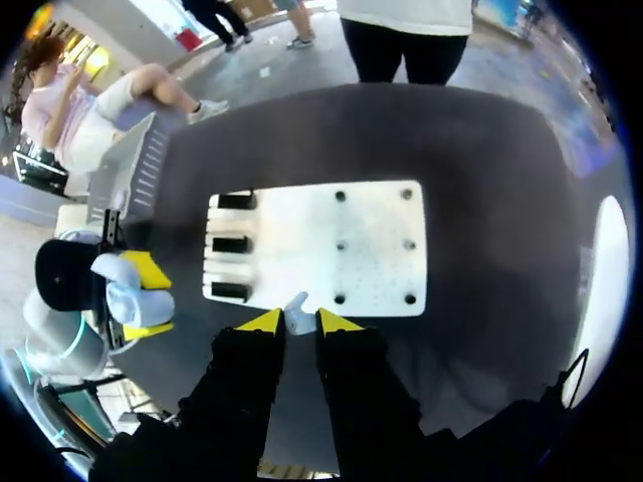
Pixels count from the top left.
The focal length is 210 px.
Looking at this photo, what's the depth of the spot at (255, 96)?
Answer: 1.289 metres
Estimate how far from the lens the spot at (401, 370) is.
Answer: 0.203 metres
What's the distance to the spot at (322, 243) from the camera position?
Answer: 0.247 metres
